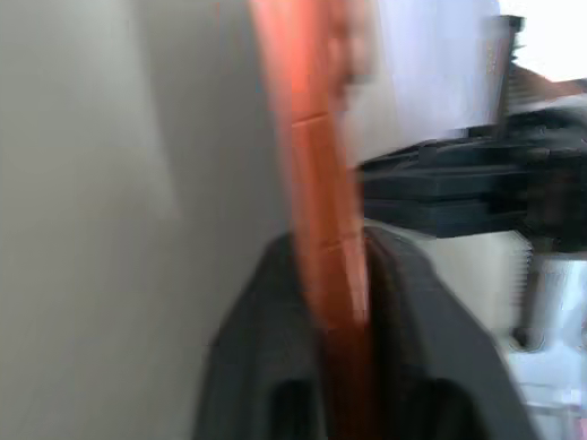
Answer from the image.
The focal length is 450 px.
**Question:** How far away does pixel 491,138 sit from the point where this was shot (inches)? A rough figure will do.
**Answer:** 6 in.

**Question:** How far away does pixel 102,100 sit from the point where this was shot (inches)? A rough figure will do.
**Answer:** 3 in.

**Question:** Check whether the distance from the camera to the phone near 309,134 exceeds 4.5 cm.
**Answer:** Yes.

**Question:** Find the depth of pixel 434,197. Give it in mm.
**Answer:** About 134 mm.

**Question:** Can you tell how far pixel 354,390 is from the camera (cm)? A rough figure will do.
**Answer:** 7 cm, roughly.

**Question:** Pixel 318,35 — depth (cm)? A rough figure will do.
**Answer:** Approximately 6 cm.

